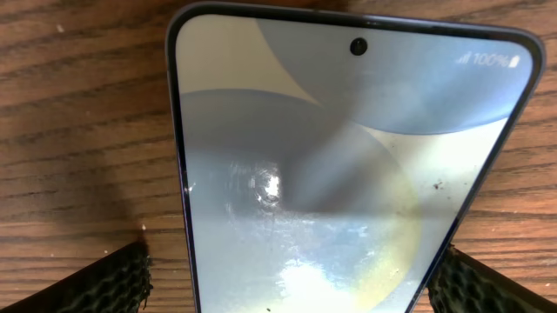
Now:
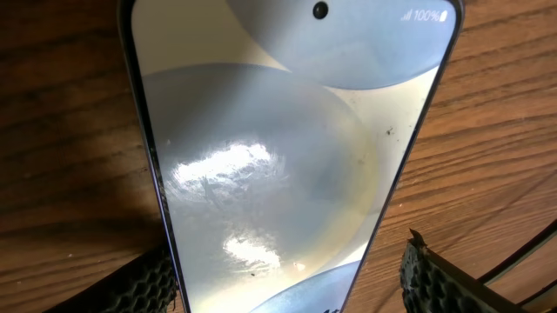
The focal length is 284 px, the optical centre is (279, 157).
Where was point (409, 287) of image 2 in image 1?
on the gripper
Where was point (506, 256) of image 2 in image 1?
out of view
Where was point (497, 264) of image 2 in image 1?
out of view
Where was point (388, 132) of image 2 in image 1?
moved
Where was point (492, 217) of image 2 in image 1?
out of view
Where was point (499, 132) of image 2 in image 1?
out of view
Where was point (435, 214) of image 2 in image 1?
out of view
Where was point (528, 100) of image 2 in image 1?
out of view
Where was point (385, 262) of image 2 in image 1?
out of view
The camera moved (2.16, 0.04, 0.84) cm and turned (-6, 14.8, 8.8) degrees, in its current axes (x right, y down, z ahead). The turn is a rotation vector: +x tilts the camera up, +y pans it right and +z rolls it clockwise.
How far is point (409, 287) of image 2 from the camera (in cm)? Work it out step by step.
Match in image 1: it moves with the camera, so can't triangulate
Depth ≈ 8.8 cm
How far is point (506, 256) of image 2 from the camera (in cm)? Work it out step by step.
Match in image 1: out of view, so can't triangulate
Depth ≈ 20.4 cm
